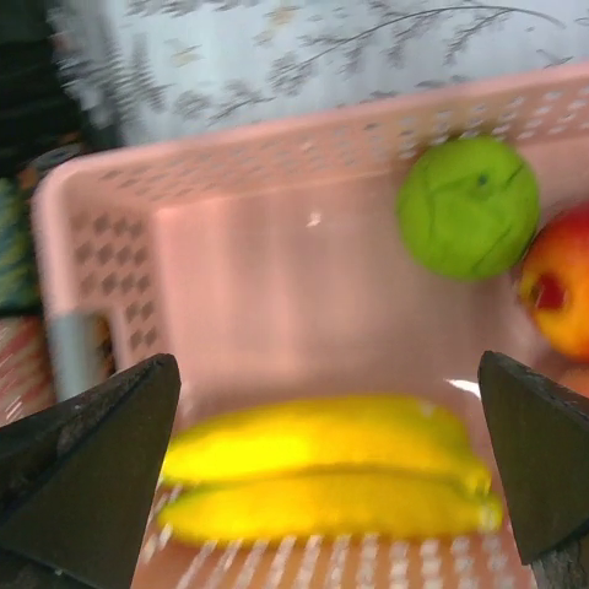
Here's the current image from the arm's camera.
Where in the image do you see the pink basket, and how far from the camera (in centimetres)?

x=394, y=117, 22 centimeters

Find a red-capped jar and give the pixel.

Red-capped jar not found

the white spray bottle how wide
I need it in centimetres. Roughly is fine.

Not visible

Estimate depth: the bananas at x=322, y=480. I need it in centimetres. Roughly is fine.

~26 centimeters

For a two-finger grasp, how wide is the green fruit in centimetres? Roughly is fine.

~6 centimeters

